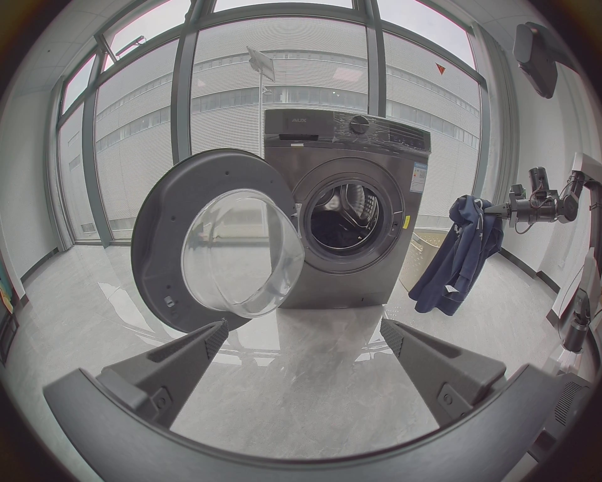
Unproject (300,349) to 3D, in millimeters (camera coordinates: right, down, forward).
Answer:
(-4, 445, 587)

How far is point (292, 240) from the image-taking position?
1.364 ft

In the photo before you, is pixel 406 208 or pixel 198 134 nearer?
pixel 406 208

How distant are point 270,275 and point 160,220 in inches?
11.27

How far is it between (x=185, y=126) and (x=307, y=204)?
4.078 ft

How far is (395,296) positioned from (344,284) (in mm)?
416

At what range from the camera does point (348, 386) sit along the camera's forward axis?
44.2 cm

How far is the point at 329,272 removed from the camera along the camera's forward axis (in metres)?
0.669

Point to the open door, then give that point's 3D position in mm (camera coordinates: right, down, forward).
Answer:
[219, 244], at (-156, 8, 289)

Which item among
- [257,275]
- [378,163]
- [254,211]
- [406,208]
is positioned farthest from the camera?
[406,208]

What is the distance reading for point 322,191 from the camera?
0.526m

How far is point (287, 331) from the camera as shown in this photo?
0.665 m

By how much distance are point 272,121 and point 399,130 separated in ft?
1.357

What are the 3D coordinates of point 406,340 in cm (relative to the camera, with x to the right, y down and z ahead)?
(5.6, 5.3, 6.9)

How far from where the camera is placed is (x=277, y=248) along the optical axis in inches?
16.32

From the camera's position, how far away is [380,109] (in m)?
0.880

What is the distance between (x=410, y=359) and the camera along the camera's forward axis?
0.063m
